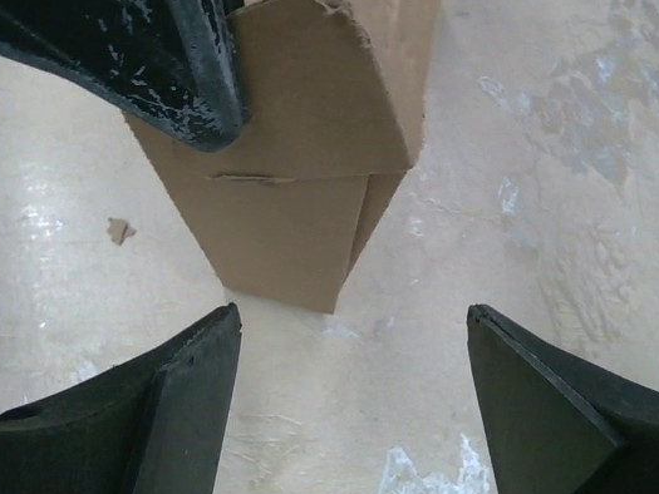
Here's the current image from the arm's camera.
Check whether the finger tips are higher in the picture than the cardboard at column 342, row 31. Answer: no
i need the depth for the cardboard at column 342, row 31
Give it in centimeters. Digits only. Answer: 8.6
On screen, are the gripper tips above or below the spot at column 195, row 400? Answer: above
